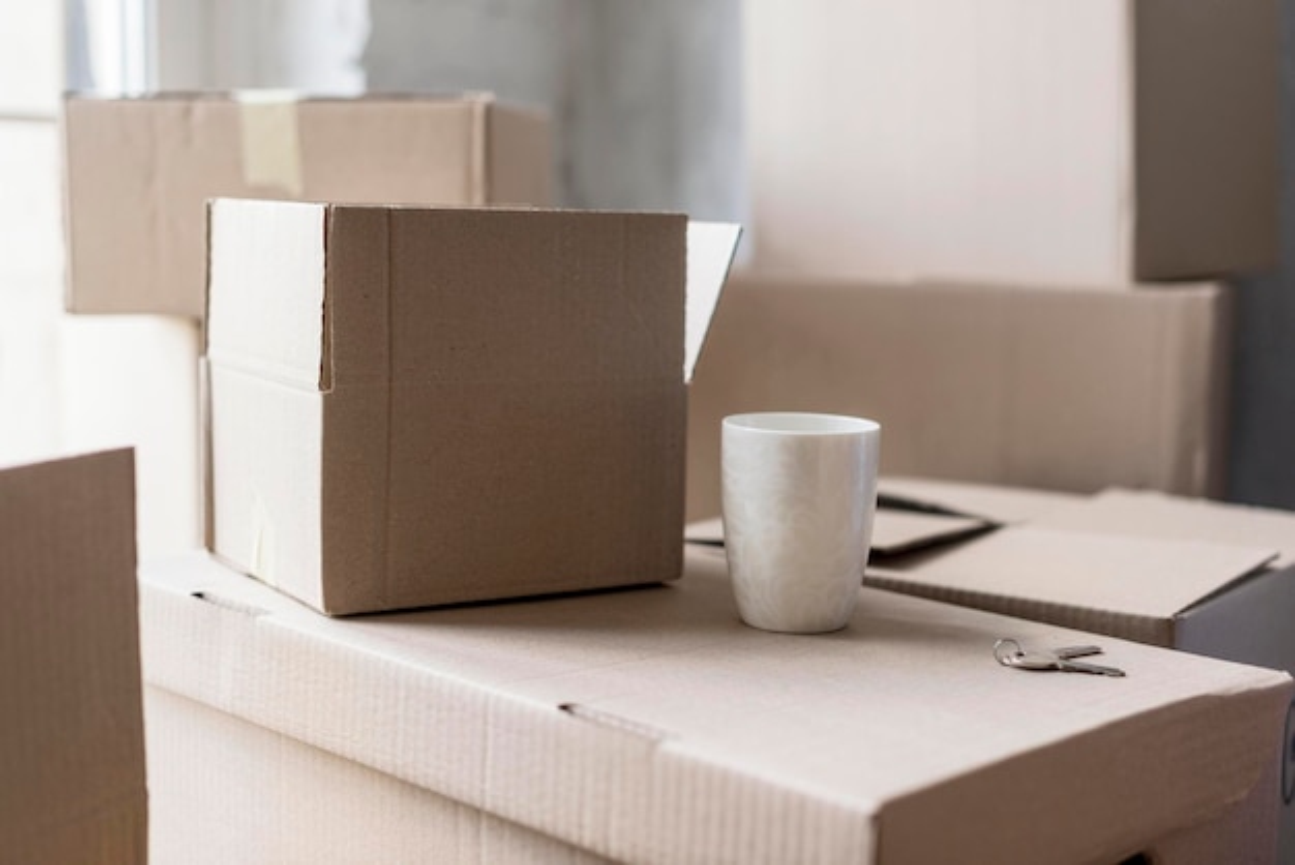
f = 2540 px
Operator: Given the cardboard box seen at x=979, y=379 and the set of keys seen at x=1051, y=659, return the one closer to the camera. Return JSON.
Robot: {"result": "set of keys"}
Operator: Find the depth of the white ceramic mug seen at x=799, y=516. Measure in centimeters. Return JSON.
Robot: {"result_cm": 126.0}
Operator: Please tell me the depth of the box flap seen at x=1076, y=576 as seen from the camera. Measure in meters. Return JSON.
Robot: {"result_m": 1.392}
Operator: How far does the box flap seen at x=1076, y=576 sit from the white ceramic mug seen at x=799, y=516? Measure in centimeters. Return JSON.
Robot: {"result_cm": 21.1}
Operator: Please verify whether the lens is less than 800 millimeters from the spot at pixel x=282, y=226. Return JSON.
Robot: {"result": false}
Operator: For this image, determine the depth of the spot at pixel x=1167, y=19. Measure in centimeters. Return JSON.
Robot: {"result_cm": 182.4}
